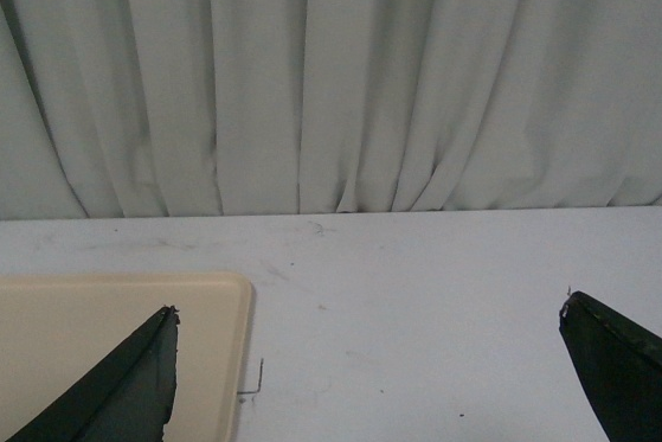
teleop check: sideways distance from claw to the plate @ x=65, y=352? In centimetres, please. left by 23.2
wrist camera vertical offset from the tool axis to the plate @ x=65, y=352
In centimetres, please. down by 25.8
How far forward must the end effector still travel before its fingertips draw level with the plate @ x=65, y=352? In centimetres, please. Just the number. 22.1
